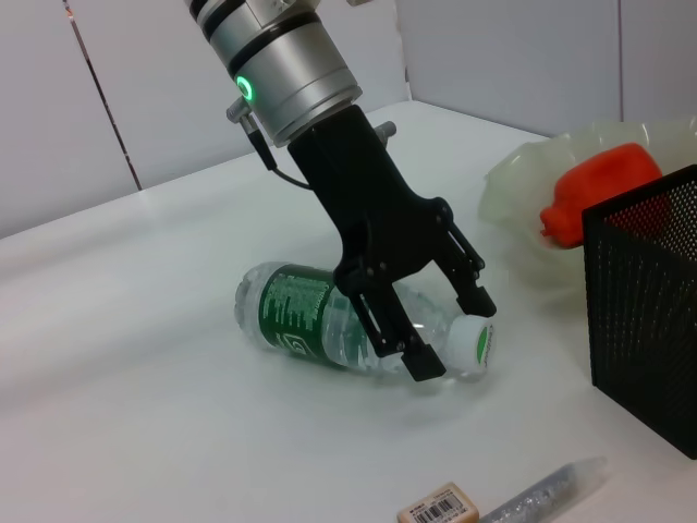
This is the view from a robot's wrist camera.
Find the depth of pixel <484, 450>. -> The camera is 0.348 metres from pixel <484, 450>.
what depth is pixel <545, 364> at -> Its depth is about 0.398 metres.
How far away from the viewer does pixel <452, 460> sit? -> About 0.346 metres.
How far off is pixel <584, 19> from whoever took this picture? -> Looks like 0.611 metres.
